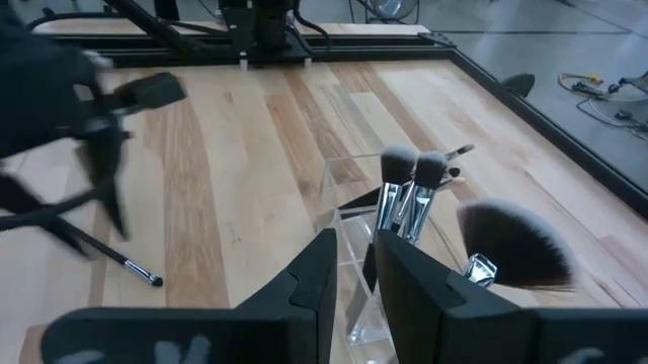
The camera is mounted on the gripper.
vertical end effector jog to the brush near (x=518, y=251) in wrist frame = 4 cm down
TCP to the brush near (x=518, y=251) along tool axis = 5 cm
